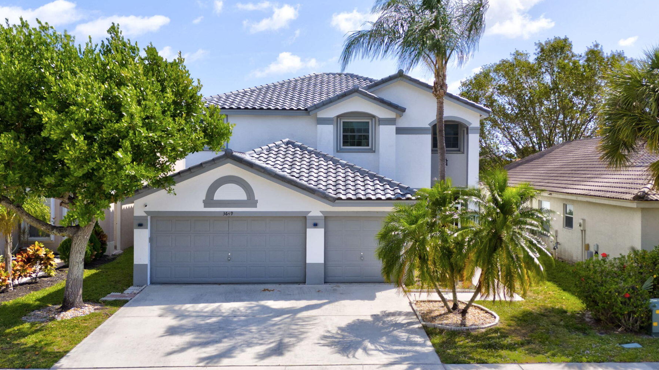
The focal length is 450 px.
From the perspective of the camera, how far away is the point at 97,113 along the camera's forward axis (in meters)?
8.89

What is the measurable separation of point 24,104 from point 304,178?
6.93m

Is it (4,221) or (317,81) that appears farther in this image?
(317,81)

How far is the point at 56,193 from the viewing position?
9.46 metres

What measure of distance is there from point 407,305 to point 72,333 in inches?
288

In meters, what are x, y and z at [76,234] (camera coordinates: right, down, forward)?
(-5.87, 1.14, 10.78)

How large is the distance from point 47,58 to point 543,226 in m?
10.4

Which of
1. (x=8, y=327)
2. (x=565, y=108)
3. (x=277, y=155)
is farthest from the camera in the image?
(x=565, y=108)

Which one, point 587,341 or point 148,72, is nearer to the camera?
point 587,341

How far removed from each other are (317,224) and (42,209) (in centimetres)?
755

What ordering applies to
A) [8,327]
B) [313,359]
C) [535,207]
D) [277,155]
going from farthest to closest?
[535,207] → [277,155] → [8,327] → [313,359]

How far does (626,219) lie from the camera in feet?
42.0

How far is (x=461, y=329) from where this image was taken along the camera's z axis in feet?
30.6

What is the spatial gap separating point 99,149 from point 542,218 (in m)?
8.91

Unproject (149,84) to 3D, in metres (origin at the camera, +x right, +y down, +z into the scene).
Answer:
(-3.83, -2.14, 9.73)

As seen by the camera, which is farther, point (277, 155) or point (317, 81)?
point (317, 81)

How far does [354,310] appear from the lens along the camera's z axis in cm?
1078

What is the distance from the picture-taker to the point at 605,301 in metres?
9.23

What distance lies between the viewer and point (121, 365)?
7942mm

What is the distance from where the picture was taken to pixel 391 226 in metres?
9.82

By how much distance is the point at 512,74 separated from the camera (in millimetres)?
29386

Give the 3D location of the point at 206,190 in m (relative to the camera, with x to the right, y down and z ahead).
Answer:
(-3.46, 0.15, 12.85)

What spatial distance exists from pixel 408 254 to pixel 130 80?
22.6ft
